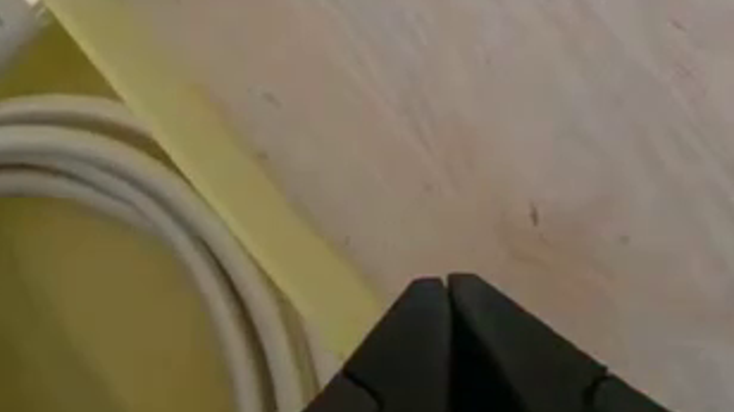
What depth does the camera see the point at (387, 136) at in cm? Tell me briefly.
Maybe 16.8 cm.
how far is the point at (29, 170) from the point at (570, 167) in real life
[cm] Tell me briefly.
About 11.5 cm apart.
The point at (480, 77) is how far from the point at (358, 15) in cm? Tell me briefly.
Best guess: 3.0 cm.
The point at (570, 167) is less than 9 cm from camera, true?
no
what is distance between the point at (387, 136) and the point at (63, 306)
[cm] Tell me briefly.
My estimate is 8.4 cm.
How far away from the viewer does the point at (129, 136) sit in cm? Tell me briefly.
16.2 cm from the camera.
